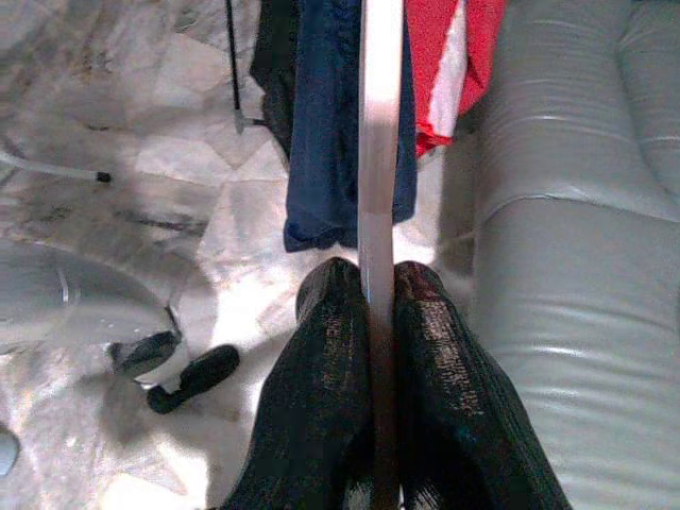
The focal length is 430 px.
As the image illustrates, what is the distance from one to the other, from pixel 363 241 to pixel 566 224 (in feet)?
1.69

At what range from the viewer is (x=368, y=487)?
0.208 ft

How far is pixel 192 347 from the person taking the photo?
82.3 cm

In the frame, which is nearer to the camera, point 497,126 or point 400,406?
point 400,406

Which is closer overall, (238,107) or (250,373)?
(250,373)

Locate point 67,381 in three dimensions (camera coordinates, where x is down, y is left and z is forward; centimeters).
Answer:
(25.3, 52.6, 82.1)

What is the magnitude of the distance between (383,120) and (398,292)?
0.03 meters

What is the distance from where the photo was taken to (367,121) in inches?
3.08

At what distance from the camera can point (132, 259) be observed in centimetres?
92.2

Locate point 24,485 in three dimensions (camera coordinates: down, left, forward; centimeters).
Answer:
(40.5, 54.4, 74.0)

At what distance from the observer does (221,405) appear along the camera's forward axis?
774 mm

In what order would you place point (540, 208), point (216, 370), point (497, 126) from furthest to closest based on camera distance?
point (216, 370)
point (497, 126)
point (540, 208)

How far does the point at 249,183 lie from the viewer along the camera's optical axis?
102.3 cm

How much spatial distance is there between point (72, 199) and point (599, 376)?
3.603 ft

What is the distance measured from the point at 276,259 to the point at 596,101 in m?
0.63

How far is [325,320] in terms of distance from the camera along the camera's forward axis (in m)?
0.07

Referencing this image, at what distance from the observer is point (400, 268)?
8.4 centimetres

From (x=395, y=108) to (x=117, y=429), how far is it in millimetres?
887

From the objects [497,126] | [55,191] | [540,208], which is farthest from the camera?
[55,191]

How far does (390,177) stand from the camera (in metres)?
0.08

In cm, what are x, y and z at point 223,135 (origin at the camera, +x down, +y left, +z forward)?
(-29.8, 30.2, 110.8)

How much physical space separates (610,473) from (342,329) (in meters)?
0.43

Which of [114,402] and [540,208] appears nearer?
[540,208]
